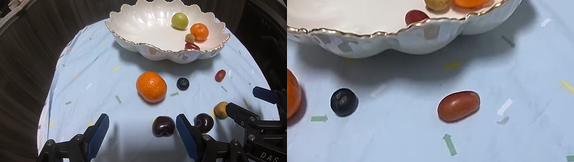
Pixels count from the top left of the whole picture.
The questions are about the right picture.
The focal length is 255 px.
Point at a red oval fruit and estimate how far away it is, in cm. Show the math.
Position in the image: (459, 105)
Opposite edges: (437, 114), (479, 97)
Size in the image = √((479 − 437)² + (114 − 97)²) = 45 px
Physical size ≈ 3.2 cm
Depth = focal length × physical size ÷ size in the image = 255 × 3.2 ÷ 45 = 18.1 cm
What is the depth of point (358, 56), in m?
0.177
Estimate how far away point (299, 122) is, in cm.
18.1
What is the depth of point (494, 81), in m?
0.194
